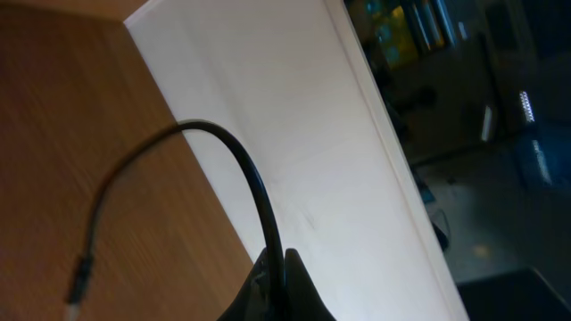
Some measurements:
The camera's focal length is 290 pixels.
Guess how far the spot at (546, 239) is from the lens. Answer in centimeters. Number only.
258
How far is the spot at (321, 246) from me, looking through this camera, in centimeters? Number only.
62
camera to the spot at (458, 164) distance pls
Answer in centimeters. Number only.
261
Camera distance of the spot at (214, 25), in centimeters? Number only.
53
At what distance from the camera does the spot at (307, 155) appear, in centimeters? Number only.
57
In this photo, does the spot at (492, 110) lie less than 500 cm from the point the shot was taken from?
yes
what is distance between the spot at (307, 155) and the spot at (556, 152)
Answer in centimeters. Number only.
291
